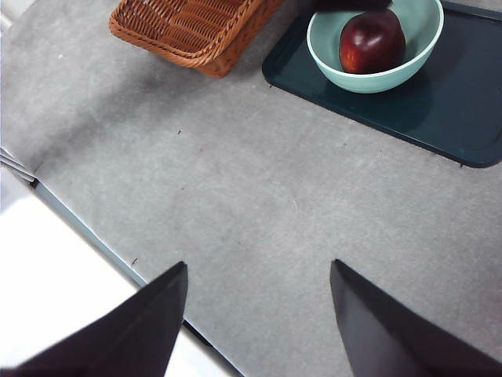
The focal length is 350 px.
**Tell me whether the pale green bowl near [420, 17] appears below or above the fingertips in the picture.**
Above.

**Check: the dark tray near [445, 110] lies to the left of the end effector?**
No.

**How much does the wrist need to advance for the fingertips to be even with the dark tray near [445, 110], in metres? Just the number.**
0.231

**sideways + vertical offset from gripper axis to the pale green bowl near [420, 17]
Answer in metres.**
right by 0.155, up by 0.100

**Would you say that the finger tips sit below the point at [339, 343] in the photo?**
No.

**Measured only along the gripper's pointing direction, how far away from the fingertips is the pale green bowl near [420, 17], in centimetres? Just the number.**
26.9

